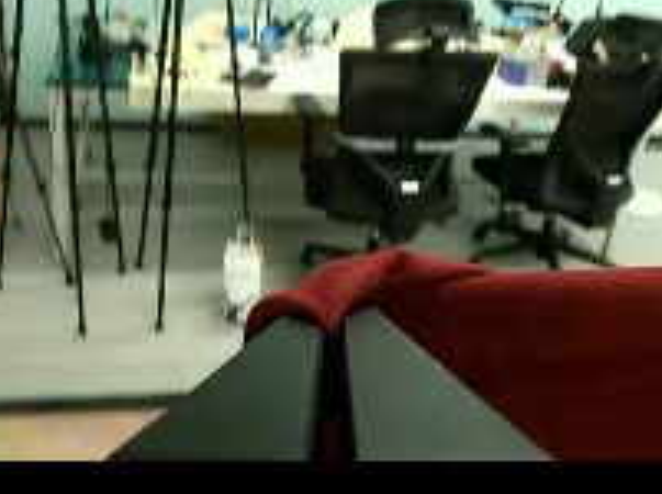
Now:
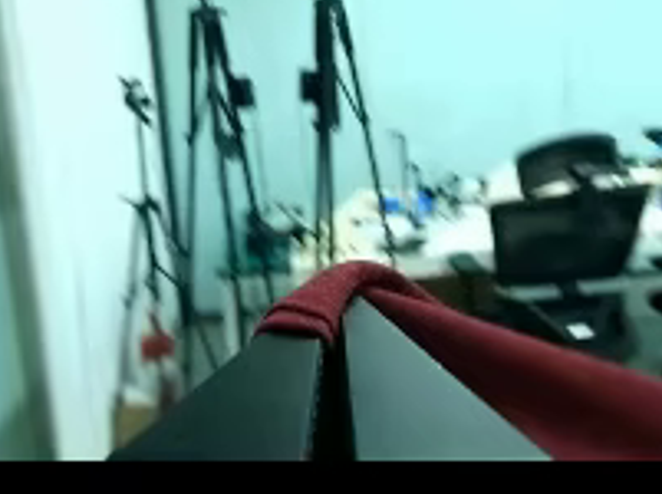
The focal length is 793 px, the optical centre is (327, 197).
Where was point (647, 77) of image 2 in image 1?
out of view
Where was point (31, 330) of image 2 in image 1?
out of view
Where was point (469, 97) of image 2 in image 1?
out of view
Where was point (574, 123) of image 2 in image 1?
out of view
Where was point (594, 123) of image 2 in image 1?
out of view
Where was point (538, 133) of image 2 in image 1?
out of view
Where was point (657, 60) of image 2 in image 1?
out of view
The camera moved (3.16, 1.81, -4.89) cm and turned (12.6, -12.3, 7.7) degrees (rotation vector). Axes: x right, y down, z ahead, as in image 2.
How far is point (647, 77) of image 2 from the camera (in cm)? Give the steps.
Same point in image 1: out of view, so can't triangulate
Estimated depth ≈ 313.4 cm
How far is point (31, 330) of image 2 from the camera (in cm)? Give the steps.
Same point in image 1: out of view, so can't triangulate
Estimated depth ≈ 213.0 cm
